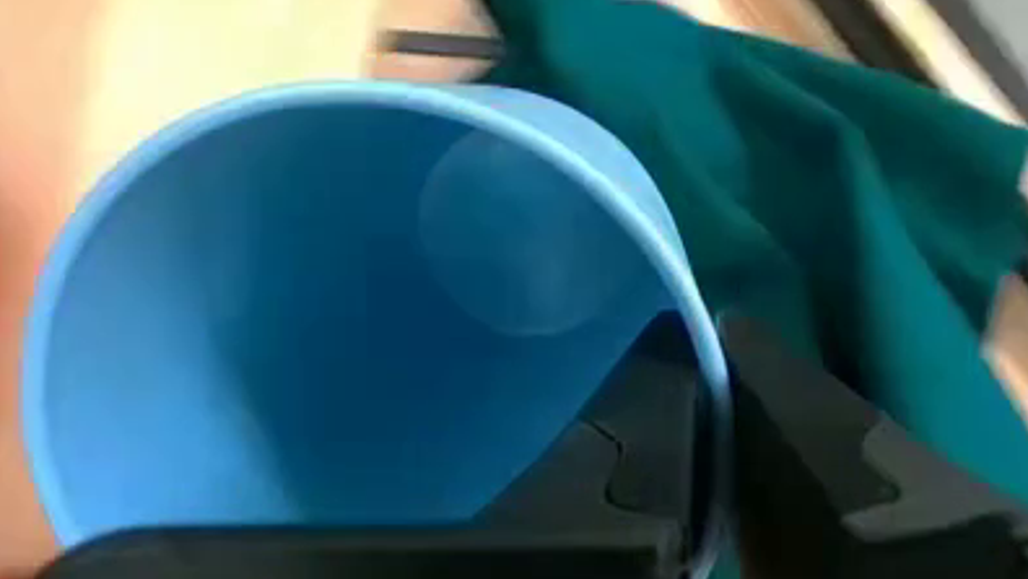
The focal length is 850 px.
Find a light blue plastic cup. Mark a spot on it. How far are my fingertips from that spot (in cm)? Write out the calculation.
Where the fingertips would meet: at (713, 346), depth ≈ 10.9 cm
Light blue plastic cup: at (364, 271), depth ≈ 14.6 cm
Ahead = object depth − fingertip depth = 14.6 − 10.9 = 3.7 cm
Right of the fingertips ≈ -5.7 cm
Down from the fingertips ≈ -0.7 cm
Straight-line distance = √(ahead² + right² + down²) = √(3.7² + (-5.7)² + (-0.7)²) = 6.8 cm
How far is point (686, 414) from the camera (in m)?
0.08
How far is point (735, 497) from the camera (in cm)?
8.8
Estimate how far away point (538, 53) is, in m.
0.39
